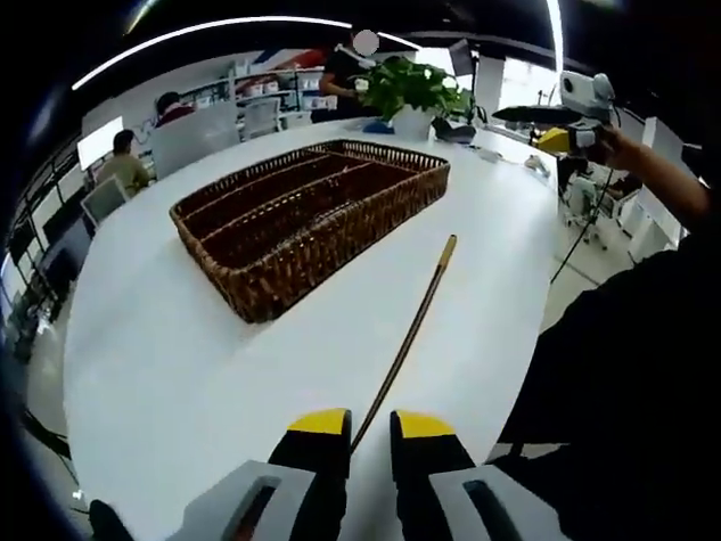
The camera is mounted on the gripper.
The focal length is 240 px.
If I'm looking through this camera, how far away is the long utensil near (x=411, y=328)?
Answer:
The depth is 17.5cm.
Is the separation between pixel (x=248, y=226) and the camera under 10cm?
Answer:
No
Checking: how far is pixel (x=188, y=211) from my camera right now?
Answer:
Somewhere near 27.7cm.
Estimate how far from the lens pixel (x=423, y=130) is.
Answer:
It's 73.3cm away.
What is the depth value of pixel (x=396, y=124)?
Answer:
The depth is 75.0cm.
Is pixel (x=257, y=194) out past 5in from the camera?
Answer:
Yes
